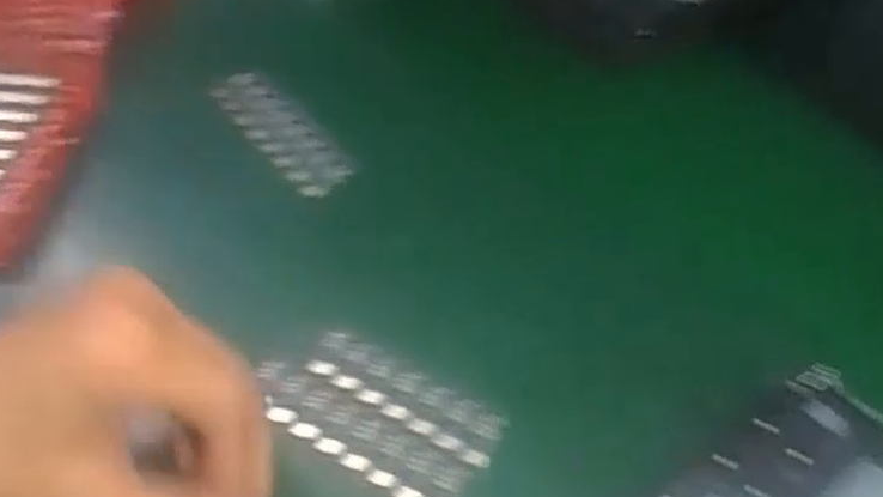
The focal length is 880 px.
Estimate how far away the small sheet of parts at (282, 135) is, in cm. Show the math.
Edge pixels: (230, 75), (336, 187)
Actual size ≈ 7.6 cm
Apparent size = √((336 − 230)² + (187 − 75)²) = 154 px
Depth = focal length × actual size / apparent size = 880 × 7.6 / 154 = 43.4 cm
